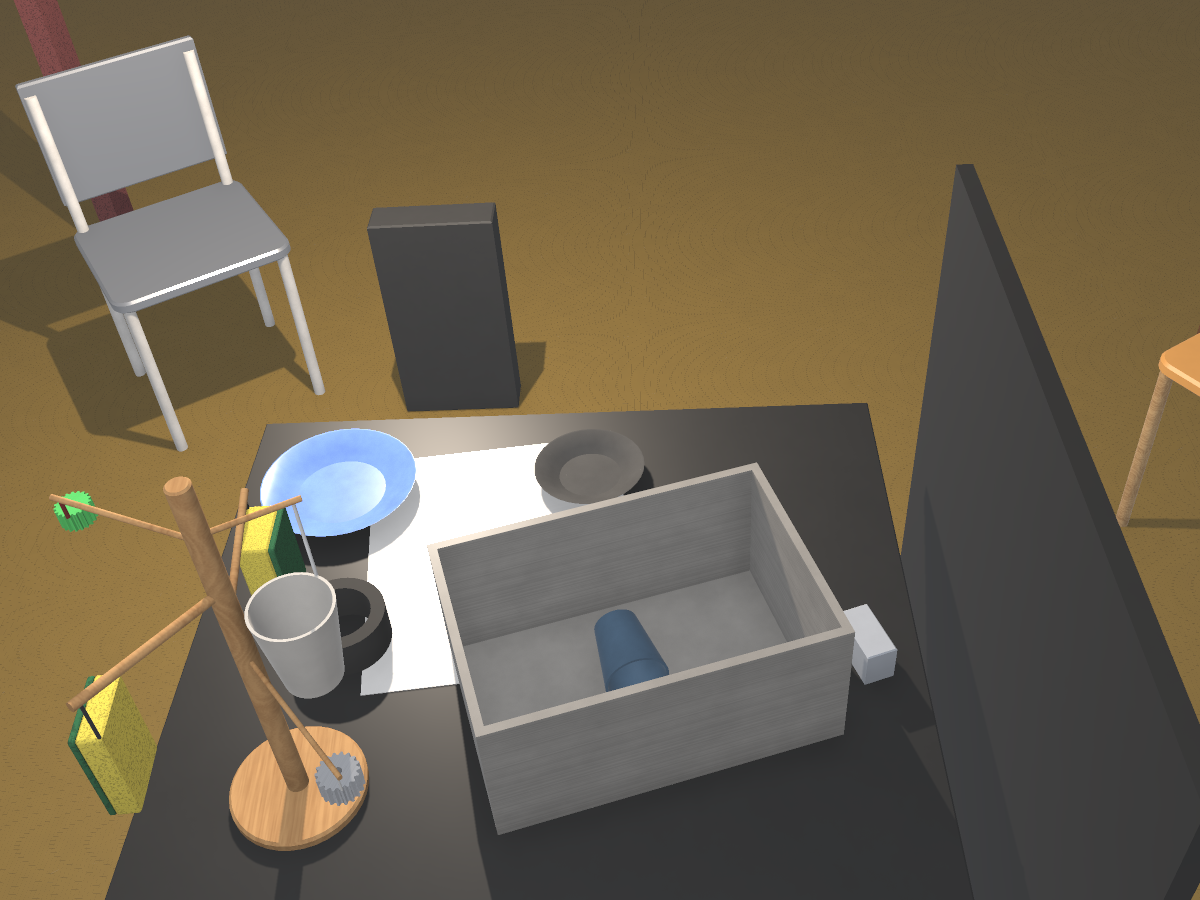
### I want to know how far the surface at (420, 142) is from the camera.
4.31 metres

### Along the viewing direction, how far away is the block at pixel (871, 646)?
1.34 metres

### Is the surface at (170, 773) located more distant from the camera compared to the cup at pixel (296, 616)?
yes

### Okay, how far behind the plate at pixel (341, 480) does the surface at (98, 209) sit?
2.10 metres

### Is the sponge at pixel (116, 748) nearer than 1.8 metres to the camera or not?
yes

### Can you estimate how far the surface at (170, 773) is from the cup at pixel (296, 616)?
0.32 metres

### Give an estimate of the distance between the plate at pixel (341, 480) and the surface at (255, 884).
0.58 metres

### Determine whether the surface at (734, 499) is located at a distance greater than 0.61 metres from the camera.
yes

